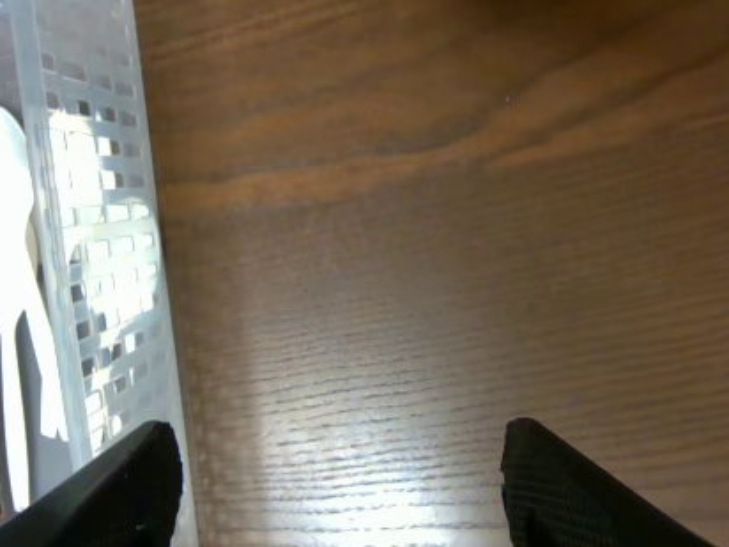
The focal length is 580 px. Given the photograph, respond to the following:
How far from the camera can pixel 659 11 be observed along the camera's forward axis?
0.23 meters

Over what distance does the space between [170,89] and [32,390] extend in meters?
0.17

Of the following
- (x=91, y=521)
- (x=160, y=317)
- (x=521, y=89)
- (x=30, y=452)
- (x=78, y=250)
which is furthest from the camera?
(x=30, y=452)

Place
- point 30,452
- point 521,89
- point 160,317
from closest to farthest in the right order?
point 521,89 < point 160,317 < point 30,452

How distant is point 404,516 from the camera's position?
0.28m

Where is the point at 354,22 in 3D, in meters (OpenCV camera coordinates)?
(-0.004, -0.109, 0.246)

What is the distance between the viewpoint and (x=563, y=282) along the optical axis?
0.25 m

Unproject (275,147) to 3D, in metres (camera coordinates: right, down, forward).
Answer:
(-0.041, -0.058, 0.259)

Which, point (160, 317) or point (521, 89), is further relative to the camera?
point (160, 317)

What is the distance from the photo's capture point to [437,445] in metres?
0.27

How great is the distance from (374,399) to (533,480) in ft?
0.62

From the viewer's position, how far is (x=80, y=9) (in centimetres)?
22.3

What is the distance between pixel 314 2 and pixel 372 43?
32mm

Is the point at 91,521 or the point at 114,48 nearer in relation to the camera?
the point at 91,521

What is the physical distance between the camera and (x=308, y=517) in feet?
0.93

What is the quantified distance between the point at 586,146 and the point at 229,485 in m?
0.23

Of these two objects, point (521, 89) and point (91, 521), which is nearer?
point (91, 521)

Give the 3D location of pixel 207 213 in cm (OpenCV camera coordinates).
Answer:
(-7.4, -2.9, 26.8)

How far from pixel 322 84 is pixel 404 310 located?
0.11 meters

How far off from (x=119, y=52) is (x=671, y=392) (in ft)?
0.92

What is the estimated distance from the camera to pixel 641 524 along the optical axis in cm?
6.3

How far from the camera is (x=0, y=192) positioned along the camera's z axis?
0.26 m

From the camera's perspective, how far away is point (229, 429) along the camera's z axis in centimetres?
28.3
